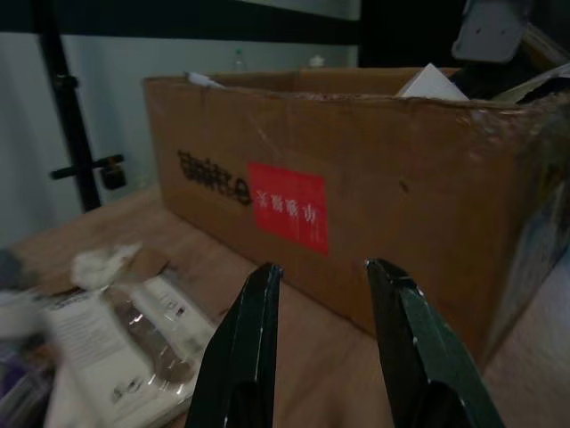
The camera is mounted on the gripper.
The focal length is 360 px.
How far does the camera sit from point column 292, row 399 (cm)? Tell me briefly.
The depth of point column 292, row 399 is 23.5 cm.
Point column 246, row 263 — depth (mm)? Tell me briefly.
The depth of point column 246, row 263 is 377 mm.
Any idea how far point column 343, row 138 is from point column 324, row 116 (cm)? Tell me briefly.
From point column 343, row 138 to point column 324, row 116 it is 2.1 cm.
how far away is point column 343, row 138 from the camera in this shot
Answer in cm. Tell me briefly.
The range from the camera to point column 343, row 138 is 24.1 cm.
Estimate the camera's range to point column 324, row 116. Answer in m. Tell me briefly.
Point column 324, row 116 sits 0.246 m from the camera.
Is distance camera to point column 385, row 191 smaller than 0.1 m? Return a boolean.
False
